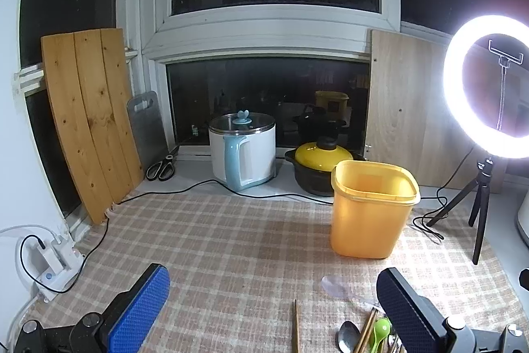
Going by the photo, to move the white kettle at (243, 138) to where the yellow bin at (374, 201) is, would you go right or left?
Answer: Right.
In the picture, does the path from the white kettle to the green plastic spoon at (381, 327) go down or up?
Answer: Down.
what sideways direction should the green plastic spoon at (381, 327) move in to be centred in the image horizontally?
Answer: Left.
